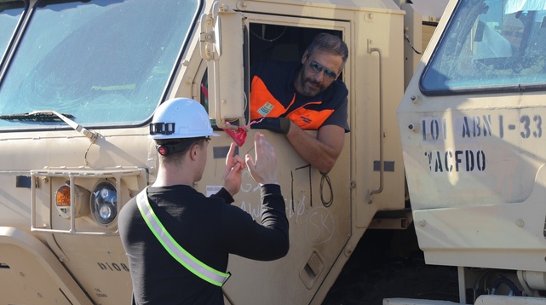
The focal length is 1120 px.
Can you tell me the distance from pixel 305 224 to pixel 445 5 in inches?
72.8

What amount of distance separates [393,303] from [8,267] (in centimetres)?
207

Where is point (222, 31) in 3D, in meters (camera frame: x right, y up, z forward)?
(-0.23, 0.56, 5.11)

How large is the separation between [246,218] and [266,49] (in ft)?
8.34

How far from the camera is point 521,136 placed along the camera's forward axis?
468 centimetres

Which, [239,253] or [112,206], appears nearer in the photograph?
[239,253]

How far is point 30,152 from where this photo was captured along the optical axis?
5632mm

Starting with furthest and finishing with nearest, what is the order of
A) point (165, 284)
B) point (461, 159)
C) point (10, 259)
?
point (10, 259) > point (461, 159) > point (165, 284)

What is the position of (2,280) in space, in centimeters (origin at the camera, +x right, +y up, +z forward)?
(-145, -69, 595)

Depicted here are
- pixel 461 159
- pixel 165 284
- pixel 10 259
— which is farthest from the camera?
pixel 10 259

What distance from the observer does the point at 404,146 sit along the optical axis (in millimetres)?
5053

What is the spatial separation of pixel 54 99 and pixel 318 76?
54.5 inches

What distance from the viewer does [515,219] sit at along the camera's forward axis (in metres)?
4.66

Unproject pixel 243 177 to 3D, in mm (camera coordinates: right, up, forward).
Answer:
(-147, -124, 5512)

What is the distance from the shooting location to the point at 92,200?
211 inches

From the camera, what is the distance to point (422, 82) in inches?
199

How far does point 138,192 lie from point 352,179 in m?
1.31

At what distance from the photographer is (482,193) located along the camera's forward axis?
4.79m

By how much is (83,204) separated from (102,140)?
32 centimetres

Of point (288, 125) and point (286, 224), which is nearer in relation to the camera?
point (286, 224)

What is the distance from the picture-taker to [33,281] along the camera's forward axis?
584 centimetres

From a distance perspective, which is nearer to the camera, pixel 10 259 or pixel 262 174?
pixel 262 174

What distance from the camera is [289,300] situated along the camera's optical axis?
5744 mm
